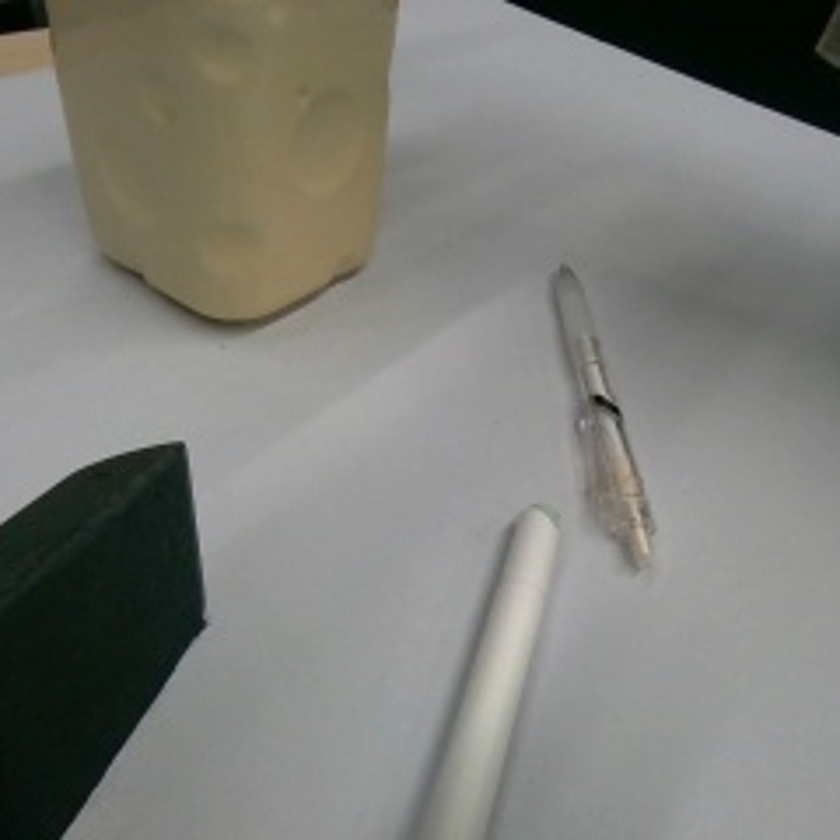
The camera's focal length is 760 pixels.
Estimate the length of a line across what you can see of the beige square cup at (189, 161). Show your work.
Real size ≈ 9.9 cm
Opposite edges: (75, 161), (383, 161)
Size in the image = 383 − 75 = 308 px
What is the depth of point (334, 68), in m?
0.224
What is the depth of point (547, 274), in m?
0.330
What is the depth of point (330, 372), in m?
0.259
